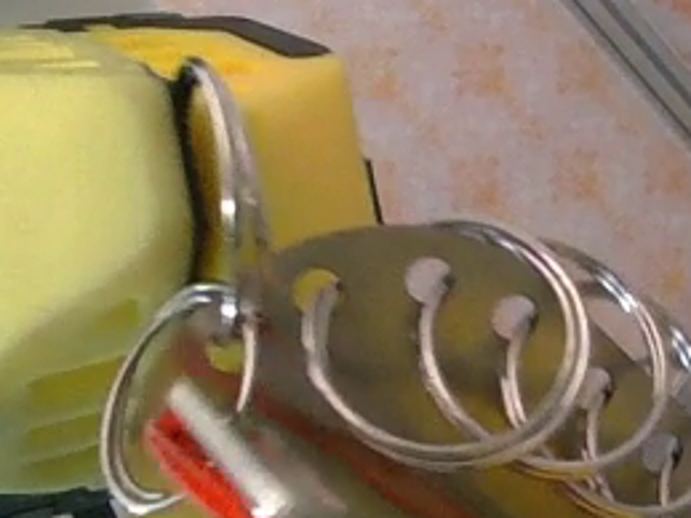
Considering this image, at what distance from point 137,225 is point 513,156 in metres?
0.81

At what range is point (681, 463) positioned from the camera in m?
0.09

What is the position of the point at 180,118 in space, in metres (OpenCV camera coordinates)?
(-0.014, -0.012, 0.092)

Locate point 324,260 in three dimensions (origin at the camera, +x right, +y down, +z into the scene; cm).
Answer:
(-0.1, 0.0, 8.7)

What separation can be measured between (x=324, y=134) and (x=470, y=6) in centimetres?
78.8

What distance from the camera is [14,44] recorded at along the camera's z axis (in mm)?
122

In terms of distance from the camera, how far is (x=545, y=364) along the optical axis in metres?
0.09

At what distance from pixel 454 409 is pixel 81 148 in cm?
3.8

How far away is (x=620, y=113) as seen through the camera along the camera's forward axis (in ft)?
2.95

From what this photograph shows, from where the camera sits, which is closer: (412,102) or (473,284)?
(473,284)

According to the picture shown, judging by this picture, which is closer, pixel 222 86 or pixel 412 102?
pixel 222 86

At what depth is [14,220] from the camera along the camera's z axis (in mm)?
96

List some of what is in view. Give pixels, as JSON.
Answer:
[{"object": "keyring", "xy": [550, 372]}, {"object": "small ring", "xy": [172, 383]}]

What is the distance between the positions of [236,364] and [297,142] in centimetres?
2.8

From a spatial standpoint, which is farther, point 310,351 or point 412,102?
point 412,102

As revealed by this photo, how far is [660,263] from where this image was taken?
0.91m

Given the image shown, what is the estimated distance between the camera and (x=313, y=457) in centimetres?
7.9

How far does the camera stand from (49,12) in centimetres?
16.7
